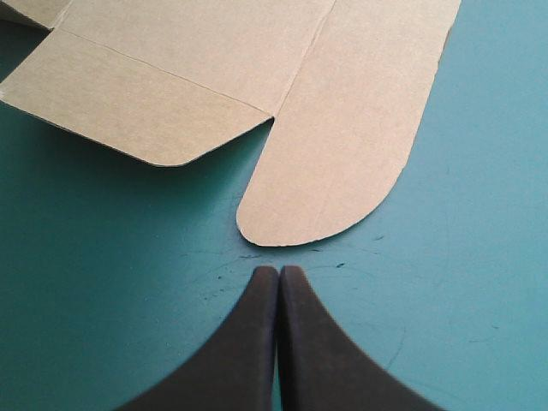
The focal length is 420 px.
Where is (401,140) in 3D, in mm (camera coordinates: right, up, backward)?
(91, 32, -300)

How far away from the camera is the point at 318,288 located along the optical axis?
270mm

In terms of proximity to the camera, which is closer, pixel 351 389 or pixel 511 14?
pixel 351 389

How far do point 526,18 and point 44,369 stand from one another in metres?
0.419

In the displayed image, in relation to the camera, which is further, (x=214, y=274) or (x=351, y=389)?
(x=214, y=274)

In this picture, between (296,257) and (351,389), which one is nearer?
(351,389)

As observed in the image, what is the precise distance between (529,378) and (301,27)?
0.920 feet

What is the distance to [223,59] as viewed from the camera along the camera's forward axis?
0.320 m

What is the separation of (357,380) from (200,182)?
0.775 feet

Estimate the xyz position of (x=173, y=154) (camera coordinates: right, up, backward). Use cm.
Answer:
(-6.1, 1.9, -25.7)

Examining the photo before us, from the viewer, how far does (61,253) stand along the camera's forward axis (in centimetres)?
27.8

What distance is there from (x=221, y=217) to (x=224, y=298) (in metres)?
0.053

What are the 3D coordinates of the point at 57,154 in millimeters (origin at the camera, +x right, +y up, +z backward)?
(-151, 22, -300)

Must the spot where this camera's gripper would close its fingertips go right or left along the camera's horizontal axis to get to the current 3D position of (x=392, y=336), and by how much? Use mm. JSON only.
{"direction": "right", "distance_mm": 71}

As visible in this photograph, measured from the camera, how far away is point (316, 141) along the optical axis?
301 mm

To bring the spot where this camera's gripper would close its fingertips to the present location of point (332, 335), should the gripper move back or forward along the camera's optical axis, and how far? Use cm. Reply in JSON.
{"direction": "back", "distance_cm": 3.9}

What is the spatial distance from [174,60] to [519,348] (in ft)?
0.981

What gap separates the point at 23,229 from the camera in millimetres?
283

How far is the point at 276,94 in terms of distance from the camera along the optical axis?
0.311 m

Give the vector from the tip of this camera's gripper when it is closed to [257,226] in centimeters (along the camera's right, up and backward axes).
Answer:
(-1.2, 0.5, -15.8)

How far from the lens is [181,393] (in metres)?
0.062

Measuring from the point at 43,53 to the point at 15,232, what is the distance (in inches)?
4.82

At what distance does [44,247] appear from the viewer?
279mm

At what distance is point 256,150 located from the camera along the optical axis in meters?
0.300

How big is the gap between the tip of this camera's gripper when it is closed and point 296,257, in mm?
155
